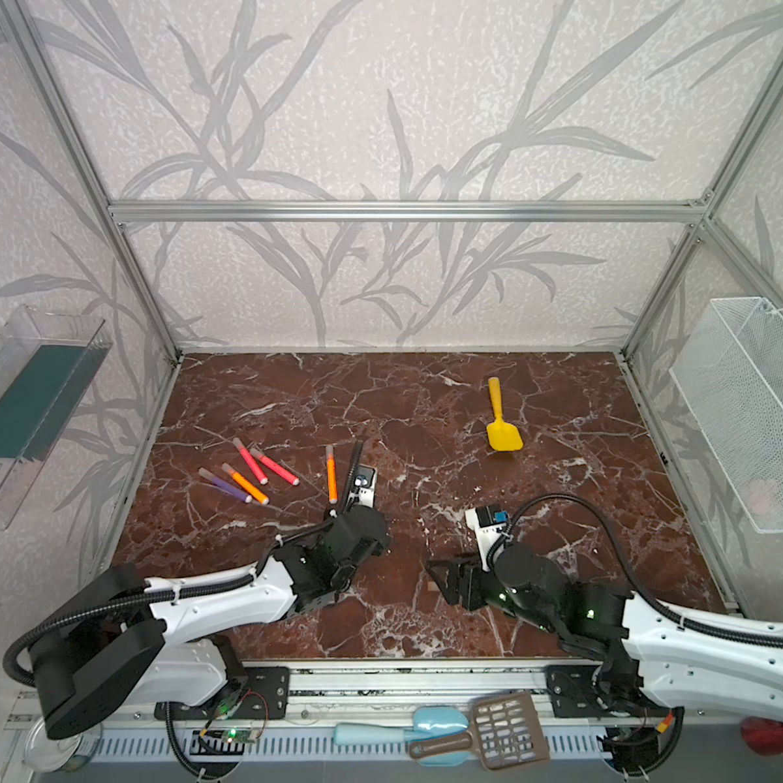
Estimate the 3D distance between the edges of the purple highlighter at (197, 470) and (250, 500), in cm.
13.7
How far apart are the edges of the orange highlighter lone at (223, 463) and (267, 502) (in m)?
0.13
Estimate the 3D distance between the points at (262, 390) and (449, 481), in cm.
49.3
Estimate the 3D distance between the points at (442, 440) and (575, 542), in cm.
33.0
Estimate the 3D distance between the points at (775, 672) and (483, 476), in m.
0.57
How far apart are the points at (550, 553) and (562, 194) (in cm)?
70.9
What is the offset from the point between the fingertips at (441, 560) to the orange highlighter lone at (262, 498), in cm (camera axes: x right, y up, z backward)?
-33.7, 6.4, -17.7
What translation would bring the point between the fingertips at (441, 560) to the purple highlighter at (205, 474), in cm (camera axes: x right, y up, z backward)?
-46.4, 10.5, -21.4
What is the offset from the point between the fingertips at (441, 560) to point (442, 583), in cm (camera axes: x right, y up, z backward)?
-0.5, -1.3, 5.8
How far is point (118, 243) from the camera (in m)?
1.00
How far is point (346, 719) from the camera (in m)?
0.74
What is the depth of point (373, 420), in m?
1.10
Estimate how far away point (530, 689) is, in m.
0.77
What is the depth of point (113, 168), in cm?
90.7
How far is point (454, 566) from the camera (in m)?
0.70
